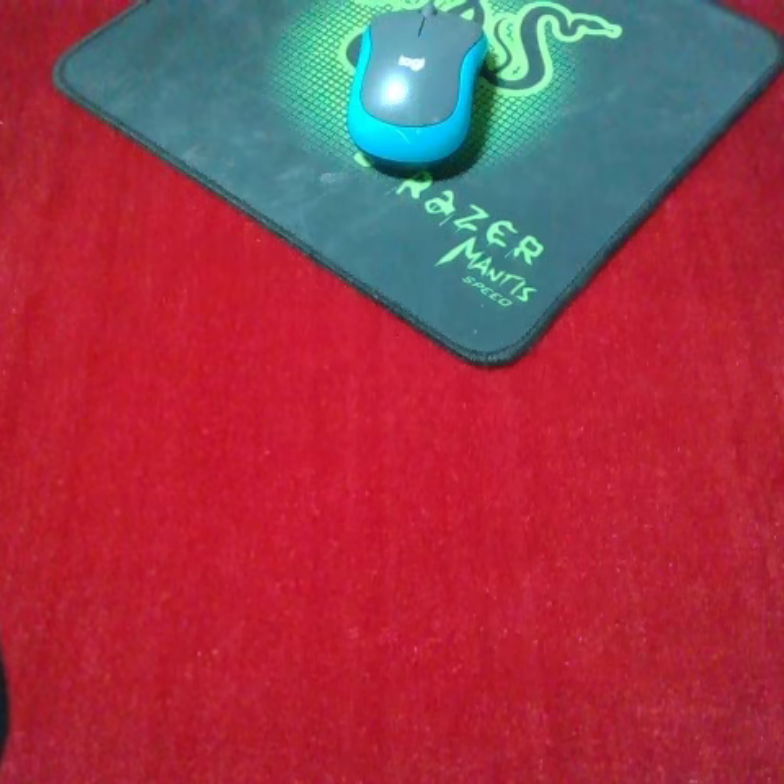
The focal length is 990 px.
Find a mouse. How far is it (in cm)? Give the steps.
Position in the image: (422, 57)
Endpoints: (356, 70), (472, 97)
Apparent size = sqrt((472 - 356)^2 + (97 - 70)^2) = 119 px
Real size ≈ 5.2 cm
Depth = focal length * real size / apparent size = 990 * 5.2 / 119 = 43.3 cm
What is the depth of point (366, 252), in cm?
42.4
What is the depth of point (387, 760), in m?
0.325
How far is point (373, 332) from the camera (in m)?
0.406
